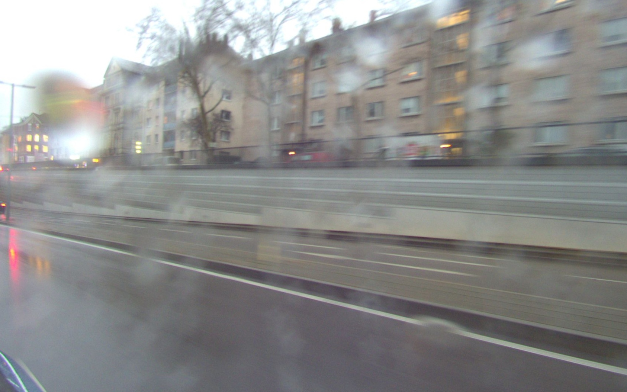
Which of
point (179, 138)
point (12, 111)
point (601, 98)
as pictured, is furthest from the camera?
point (179, 138)

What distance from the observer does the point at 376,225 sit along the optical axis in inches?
604

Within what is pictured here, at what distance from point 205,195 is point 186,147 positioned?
32.1 m

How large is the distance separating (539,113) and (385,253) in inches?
633

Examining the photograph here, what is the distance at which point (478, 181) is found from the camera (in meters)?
12.8

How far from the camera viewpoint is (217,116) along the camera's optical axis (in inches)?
1757

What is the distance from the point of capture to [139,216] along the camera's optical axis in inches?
1179

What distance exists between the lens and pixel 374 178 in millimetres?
15501

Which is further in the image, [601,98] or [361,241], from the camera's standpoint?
[601,98]

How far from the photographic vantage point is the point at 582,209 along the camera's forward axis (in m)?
10.9

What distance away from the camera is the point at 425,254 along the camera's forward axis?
1386 cm

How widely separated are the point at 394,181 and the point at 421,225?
79.8 inches

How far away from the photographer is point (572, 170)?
11.0 m

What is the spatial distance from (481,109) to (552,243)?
1703cm

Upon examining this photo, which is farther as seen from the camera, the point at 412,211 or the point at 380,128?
the point at 380,128

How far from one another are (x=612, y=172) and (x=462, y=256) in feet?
16.0

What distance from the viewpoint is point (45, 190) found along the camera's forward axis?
4843 cm

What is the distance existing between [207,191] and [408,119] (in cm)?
1655

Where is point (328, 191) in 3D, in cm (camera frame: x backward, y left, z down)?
(-1707, -71, -20)

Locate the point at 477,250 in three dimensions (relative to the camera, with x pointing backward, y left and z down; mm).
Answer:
(-12151, -5336, 1703)

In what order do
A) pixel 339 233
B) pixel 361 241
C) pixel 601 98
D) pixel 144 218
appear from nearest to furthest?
pixel 361 241
pixel 339 233
pixel 601 98
pixel 144 218

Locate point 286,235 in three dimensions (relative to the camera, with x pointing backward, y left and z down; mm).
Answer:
(-18792, 1342, 1957)

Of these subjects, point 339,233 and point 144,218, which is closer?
point 339,233
